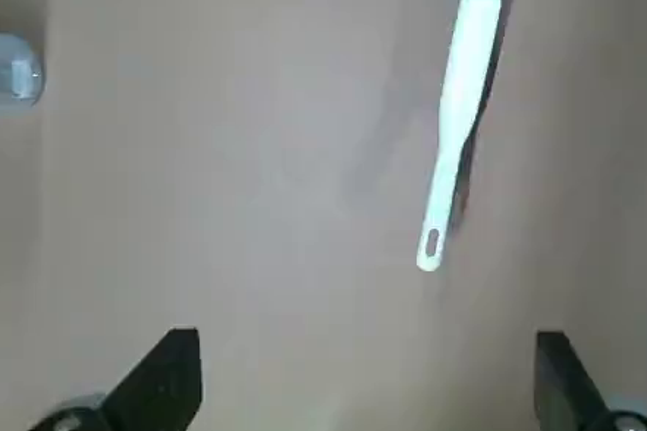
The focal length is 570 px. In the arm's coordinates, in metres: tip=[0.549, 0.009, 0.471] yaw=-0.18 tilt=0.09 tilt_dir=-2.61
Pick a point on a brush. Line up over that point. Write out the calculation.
Brush: at (458, 125)
Going straight down, the gripper lands at: (431, 122)
Offset right in the picture ≈ 0.029 m
Offset up in the picture ≈ 0.003 m
Picture right, in the arm's axes = (cos(yaw), sin(yaw)) = (cos(-0.18), sin(-0.18)) = (0.984, -0.179)
Picture up, in the arm's axes = (-sin(yaw), cos(yaw)) = (0.179, 0.984)
Move = offset right * picture right + offset up * picture up = 0.029 * (0.984, -0.179) + 0.003 * (0.179, 0.984) = (0.029, -0.002) m
Target = tip + move = (0.549, 0.009) + (0.029, -0.002) = (0.578, 0.007) m
Distance to move = sqrt(0.029^2 + (-0.002)^2) = 0.029 m
Lined up already (within 0.02 m)? 0.029 >= 0.02, so no
